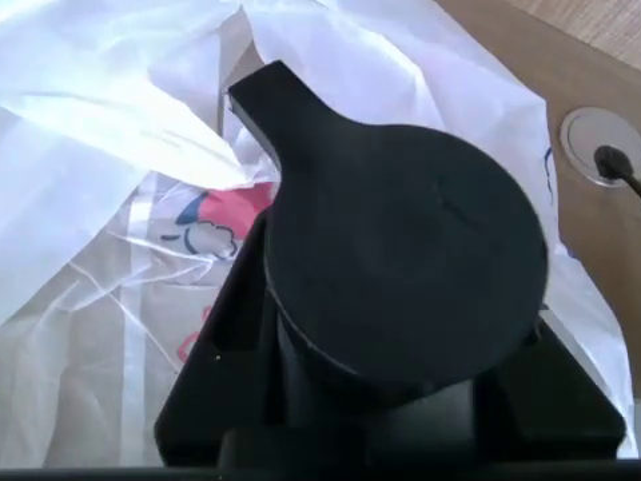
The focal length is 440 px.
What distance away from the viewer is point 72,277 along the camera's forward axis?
15.8 cm

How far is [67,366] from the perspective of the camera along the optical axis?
0.493 feet

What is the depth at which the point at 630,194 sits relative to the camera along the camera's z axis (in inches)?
10.39

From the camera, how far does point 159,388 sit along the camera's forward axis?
0.150 meters

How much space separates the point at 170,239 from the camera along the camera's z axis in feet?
0.549

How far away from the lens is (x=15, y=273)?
15.4 cm

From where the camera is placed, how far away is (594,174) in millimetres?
265

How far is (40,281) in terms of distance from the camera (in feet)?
0.509
